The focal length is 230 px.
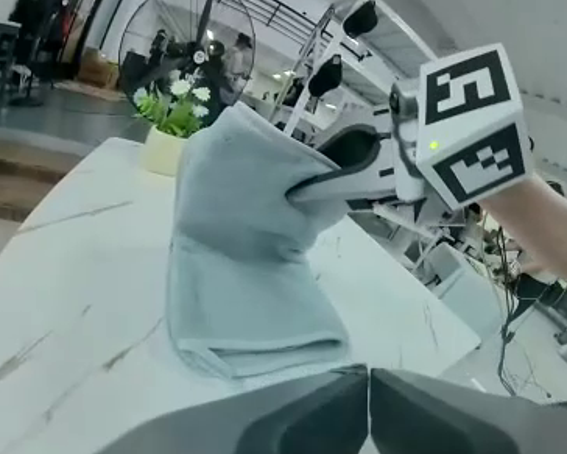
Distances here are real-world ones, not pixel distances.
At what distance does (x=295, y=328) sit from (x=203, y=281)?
3.93 inches

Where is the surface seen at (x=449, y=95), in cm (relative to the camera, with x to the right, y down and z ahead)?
(9.1, -8.3, 10.9)

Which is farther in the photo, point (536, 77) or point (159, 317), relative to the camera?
point (536, 77)

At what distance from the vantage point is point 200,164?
0.707ft

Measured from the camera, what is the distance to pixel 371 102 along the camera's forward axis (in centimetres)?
194.3

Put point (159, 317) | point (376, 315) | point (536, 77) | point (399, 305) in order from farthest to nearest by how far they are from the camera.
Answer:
point (536, 77), point (399, 305), point (376, 315), point (159, 317)

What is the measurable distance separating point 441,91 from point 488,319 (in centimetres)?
196.1

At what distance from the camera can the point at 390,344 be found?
262 mm

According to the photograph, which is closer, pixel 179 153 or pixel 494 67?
pixel 494 67

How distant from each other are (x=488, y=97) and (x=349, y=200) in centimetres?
12.4

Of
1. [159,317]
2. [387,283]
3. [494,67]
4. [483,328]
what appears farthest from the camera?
[483,328]

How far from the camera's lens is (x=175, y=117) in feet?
1.530

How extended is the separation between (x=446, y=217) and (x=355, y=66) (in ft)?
4.951

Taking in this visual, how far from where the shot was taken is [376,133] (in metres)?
0.182

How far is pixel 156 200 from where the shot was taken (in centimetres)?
39.1

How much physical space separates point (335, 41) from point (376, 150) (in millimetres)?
1433

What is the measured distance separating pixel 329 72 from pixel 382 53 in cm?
105.0

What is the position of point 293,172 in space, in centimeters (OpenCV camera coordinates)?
(0.7, -4.6, 20.3)

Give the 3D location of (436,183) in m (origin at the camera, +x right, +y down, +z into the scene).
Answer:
(0.091, -0.030, 0.123)

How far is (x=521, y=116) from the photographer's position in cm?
7.3

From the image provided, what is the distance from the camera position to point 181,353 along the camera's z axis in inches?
7.07

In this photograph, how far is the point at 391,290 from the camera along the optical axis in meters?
0.405
